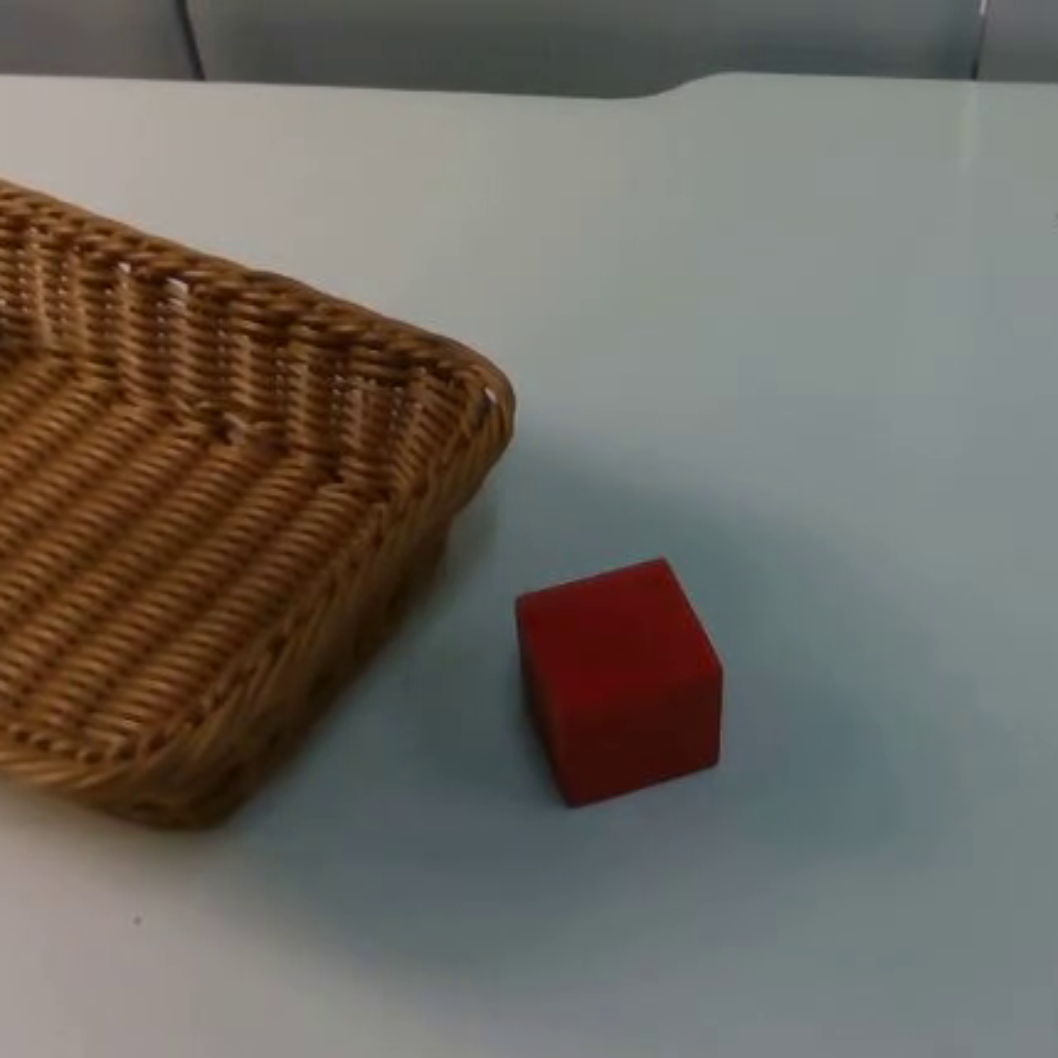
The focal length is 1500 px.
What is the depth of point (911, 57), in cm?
79.7
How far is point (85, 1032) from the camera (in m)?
0.413
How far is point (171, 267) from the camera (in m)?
0.530
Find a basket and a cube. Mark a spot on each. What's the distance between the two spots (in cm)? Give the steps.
Basket: at (233, 292), depth: about 52.2 cm
Cube: at (620, 679), depth: about 43.2 cm
Offset across the image: about 19.0 cm
Depth offset = 52.2 - 43.2 = 9.0 cm
Straight-line distance = sqrt(offset across the image^2 + depth offset^2) = sqrt(19.0^2 + 9.0^2) = 21.0 cm
